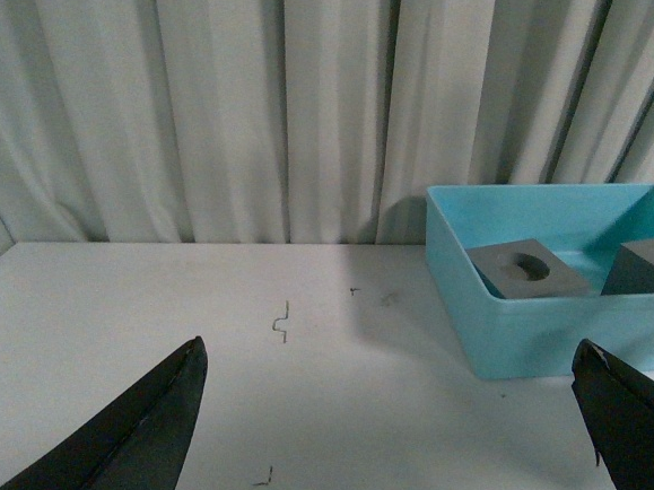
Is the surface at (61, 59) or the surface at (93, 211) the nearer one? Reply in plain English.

The surface at (61, 59) is nearer.

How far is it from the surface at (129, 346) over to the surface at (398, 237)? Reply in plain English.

My estimate is 36.3 cm.

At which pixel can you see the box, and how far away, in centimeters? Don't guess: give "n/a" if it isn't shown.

(509, 333), 39.1 cm

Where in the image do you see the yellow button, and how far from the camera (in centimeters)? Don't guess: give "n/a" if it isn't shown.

n/a

